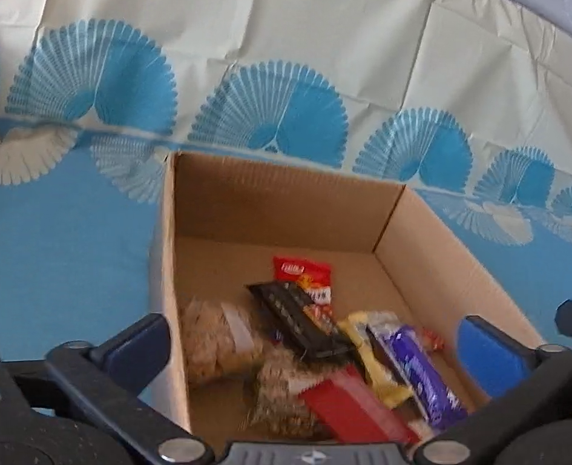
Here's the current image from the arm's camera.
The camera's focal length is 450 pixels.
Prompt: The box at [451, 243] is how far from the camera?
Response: About 0.442 meters.

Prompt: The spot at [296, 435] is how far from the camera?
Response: About 0.309 meters.

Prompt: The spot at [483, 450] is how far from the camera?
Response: About 0.060 meters.

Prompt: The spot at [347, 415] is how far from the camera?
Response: About 0.297 meters.

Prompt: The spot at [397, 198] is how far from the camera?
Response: About 0.532 meters.

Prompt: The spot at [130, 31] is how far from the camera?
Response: About 0.592 meters.

